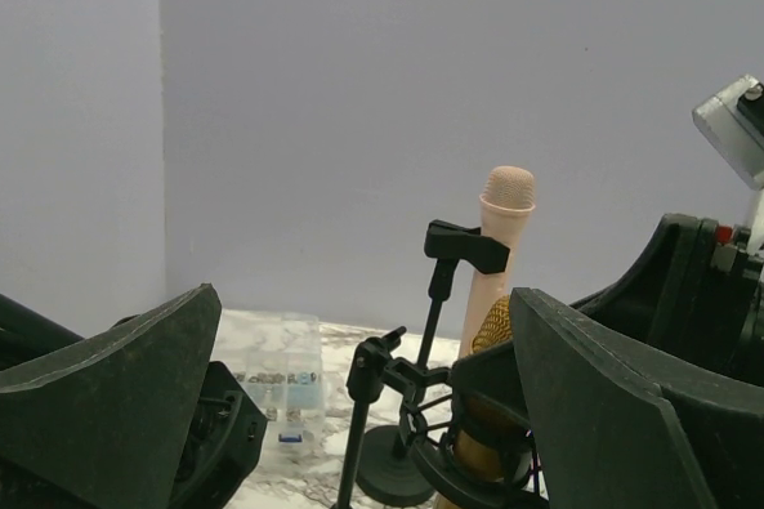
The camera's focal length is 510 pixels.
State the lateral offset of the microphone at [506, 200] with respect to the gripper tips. 11.1 centimeters right, roughly.
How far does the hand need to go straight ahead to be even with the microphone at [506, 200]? Approximately 22.9 centimeters.
